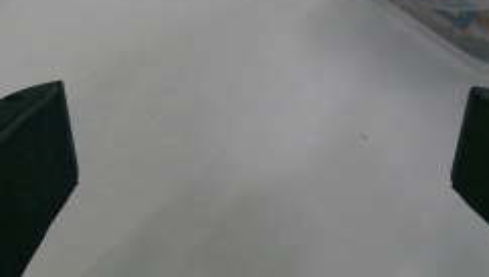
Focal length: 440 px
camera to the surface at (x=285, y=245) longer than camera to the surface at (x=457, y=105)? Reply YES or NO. NO
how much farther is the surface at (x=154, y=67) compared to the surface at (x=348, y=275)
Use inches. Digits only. 1.2
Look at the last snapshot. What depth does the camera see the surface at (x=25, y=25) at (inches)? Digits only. 6.5
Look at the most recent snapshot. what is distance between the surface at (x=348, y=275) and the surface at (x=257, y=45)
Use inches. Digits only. 3.4
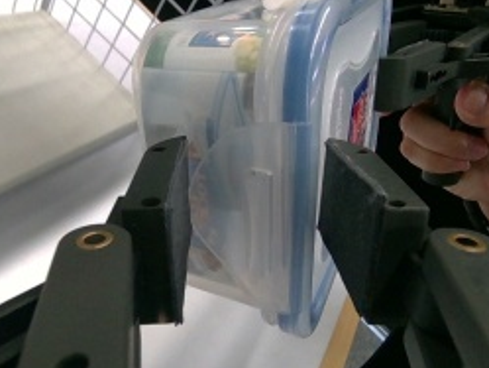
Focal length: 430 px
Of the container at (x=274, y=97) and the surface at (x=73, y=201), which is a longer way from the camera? surface at (x=73, y=201)
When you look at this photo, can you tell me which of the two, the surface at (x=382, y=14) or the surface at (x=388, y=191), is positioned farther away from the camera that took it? surface at (x=382, y=14)
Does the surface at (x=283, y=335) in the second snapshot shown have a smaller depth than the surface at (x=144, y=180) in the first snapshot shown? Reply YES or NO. NO
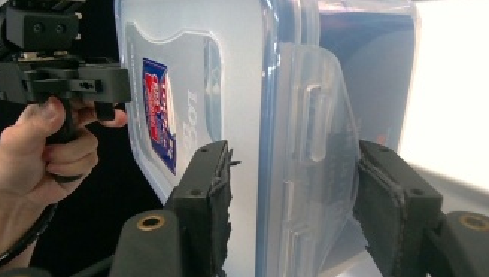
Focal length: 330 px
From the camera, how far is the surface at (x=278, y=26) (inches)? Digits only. 3.2
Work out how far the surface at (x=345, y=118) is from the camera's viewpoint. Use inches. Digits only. 3.7
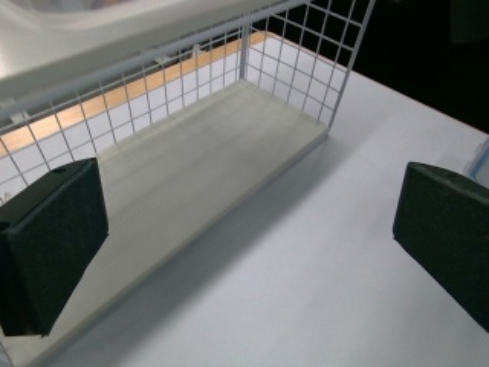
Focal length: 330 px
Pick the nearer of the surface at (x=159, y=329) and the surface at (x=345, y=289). surface at (x=159, y=329)
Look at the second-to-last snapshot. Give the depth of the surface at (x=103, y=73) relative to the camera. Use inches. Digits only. 8.9
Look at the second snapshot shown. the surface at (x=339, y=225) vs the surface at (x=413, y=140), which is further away surface at (x=413, y=140)
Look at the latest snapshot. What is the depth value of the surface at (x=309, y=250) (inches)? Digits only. 12.6
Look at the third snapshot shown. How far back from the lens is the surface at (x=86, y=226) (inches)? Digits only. 49.9
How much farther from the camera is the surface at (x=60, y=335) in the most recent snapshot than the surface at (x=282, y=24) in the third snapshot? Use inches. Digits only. 6.0
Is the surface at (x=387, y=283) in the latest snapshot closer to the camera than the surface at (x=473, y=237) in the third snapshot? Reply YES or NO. NO
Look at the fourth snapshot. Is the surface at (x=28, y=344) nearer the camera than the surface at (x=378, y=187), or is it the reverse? surface at (x=28, y=344)
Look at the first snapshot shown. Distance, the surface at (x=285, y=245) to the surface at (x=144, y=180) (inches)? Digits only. 1.9
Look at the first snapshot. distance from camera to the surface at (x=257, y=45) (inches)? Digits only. 6.4
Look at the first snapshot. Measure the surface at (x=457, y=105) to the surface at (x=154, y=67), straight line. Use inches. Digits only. 4.3
